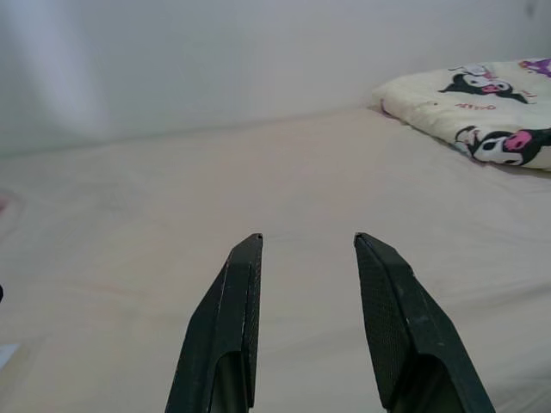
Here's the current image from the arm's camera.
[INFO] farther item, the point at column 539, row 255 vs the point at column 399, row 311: The point at column 539, row 255
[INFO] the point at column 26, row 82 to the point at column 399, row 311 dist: 1030 mm
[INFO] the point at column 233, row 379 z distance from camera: 69 mm
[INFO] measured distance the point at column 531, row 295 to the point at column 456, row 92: 653 mm
